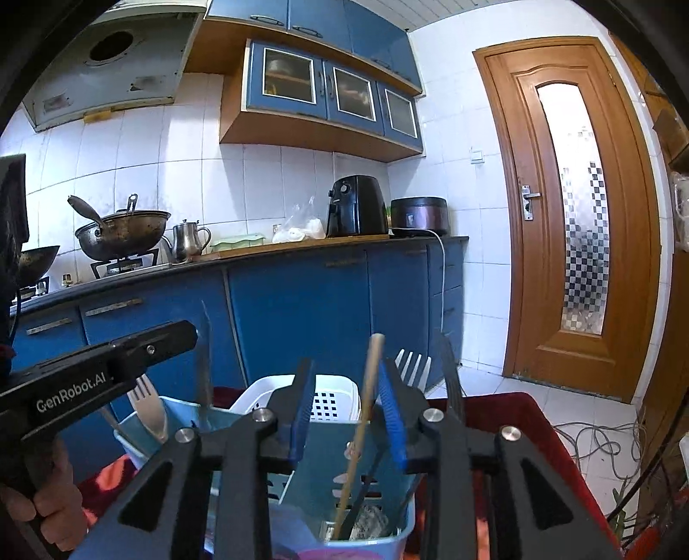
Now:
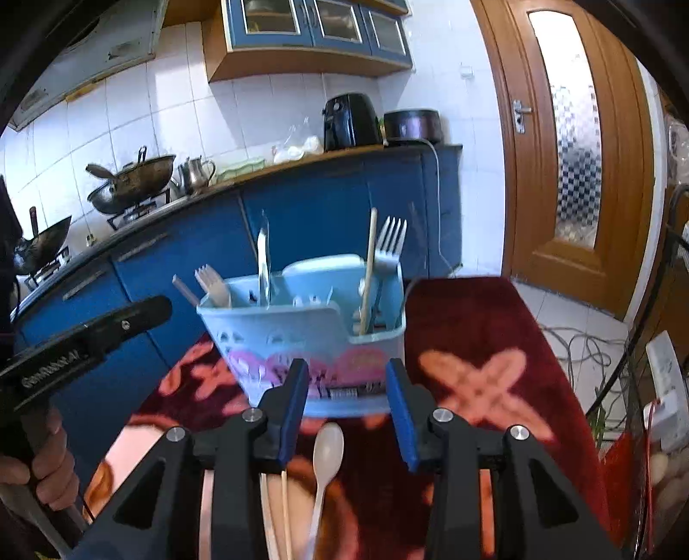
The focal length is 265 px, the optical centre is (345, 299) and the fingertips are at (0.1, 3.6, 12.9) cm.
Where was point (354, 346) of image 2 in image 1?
[327, 548]
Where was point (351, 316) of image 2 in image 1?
[329, 482]
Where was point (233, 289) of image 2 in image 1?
[171, 409]
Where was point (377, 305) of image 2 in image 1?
[373, 476]
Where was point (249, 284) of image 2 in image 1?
[190, 409]
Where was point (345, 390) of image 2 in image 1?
out of view
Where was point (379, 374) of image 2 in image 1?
out of view
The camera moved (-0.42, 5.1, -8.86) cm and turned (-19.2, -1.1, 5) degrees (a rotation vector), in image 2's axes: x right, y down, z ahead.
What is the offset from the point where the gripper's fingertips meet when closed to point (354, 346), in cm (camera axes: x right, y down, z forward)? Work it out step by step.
Match in image 1: (327, 548)
Lens distortion: too large to triangulate
Depth ≈ 21.3 cm
Right of the camera = (x - centre x) × depth / focal length = (354 - 345) × 21.3 / 265 = 0.7 cm
Down from the camera = (y - centre y) × depth / focal length = (346 - 299) × 21.3 / 265 = 3.8 cm
Offset = (right, down, depth) - fingertips = (0.7, 3.8, 21.3) - (0.1, 3.6, 12.9) = (0.6, 0.2, 8.4) cm
If I closed now, would that point be between the fingertips? no
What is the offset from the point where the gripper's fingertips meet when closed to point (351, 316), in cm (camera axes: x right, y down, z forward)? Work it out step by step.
Match in image 1: (329, 482)
Lens distortion: too large to triangulate
Depth ≈ 26.8 cm
Right of the camera = (x - centre x) × depth / focal length = (351 - 345) × 26.8 / 265 = 0.6 cm
Down from the camera = (y - centre y) × depth / focal length = (316 - 299) × 26.8 / 265 = 1.7 cm
Offset = (right, down, depth) - fingertips = (0.6, 1.7, 26.8) - (0.1, 3.6, 12.9) = (0.5, -1.9, 13.9) cm
If I closed now, would that point be between the fingertips? no
